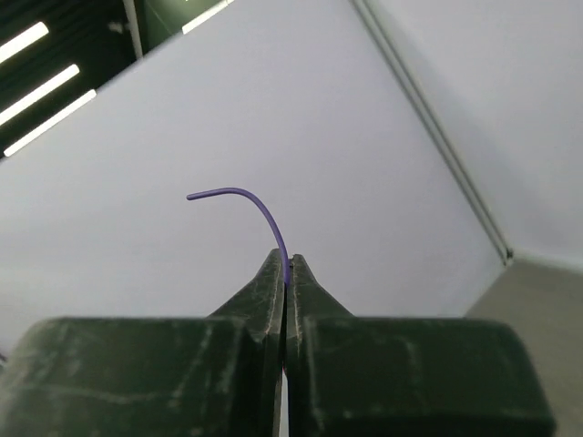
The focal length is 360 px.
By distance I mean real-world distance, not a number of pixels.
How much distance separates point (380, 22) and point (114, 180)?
0.683 metres

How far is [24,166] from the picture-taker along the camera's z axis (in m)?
0.651

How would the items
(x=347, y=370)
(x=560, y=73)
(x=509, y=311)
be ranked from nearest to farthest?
1. (x=347, y=370)
2. (x=560, y=73)
3. (x=509, y=311)

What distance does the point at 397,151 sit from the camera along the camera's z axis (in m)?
0.883

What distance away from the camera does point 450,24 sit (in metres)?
0.682

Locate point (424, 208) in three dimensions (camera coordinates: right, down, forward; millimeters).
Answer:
(344, -24, 927)

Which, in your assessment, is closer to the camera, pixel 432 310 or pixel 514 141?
pixel 514 141

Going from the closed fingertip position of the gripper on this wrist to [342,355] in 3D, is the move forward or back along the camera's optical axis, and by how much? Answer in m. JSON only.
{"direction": "back", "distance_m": 0.117}

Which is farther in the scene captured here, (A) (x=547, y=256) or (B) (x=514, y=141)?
(A) (x=547, y=256)

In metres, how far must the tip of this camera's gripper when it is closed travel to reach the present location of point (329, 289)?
0.742

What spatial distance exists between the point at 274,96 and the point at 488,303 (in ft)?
2.445

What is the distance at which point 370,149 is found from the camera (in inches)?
33.87

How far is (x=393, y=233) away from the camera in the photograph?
2.971ft

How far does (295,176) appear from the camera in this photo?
2.660ft

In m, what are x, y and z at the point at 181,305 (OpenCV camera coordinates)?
(-0.239, 0.187, 0.764)

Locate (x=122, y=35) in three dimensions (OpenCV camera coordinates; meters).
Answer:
(-1.613, -1.735, 3.343)

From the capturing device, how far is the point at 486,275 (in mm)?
1015

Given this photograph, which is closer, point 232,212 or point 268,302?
point 268,302

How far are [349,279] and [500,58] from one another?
557 millimetres

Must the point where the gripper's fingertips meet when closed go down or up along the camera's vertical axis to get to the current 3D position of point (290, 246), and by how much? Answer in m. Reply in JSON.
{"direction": "down", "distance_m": 0.047}

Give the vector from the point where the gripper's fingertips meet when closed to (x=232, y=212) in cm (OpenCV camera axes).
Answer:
(-12.8, -3.0, 62.6)

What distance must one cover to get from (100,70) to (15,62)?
0.671 metres

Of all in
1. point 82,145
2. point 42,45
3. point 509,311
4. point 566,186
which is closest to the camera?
point 82,145

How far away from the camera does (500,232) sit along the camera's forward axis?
98.6 centimetres

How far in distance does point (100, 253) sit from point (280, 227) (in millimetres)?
373

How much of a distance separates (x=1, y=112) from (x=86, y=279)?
11.787 feet

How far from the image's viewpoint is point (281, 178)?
0.801 meters
